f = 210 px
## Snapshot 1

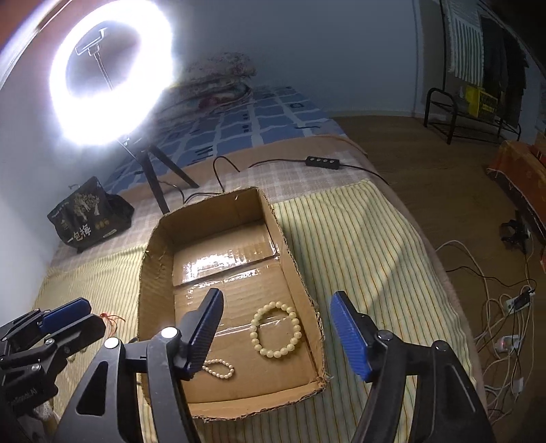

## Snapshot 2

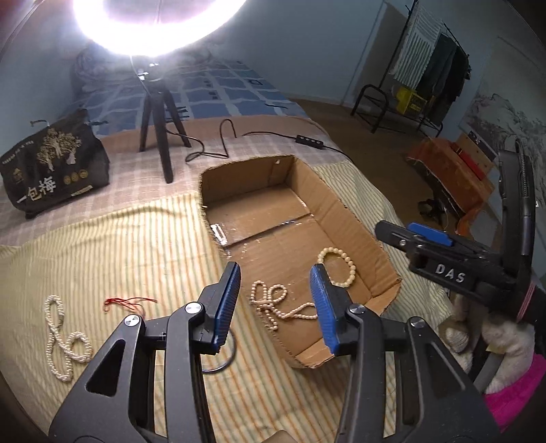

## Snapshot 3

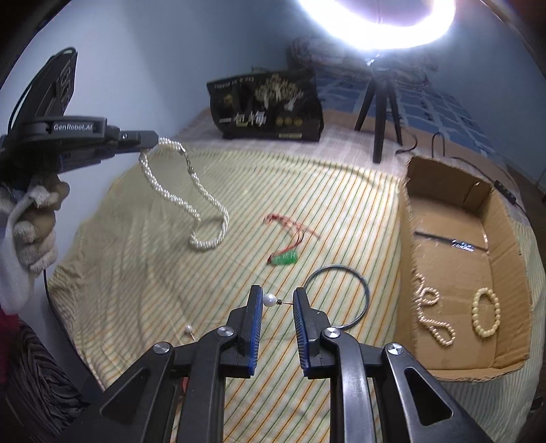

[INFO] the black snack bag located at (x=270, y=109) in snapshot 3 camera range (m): 0.361
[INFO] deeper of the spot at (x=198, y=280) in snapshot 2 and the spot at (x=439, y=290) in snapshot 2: spot at (x=439, y=290) in snapshot 2
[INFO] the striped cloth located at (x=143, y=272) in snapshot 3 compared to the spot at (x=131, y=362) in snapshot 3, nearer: spot at (x=131, y=362) in snapshot 3
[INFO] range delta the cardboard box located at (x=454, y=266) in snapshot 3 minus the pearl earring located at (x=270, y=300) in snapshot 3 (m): 0.059
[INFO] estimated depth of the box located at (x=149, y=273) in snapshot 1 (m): 0.236
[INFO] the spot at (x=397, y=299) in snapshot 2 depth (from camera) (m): 0.272
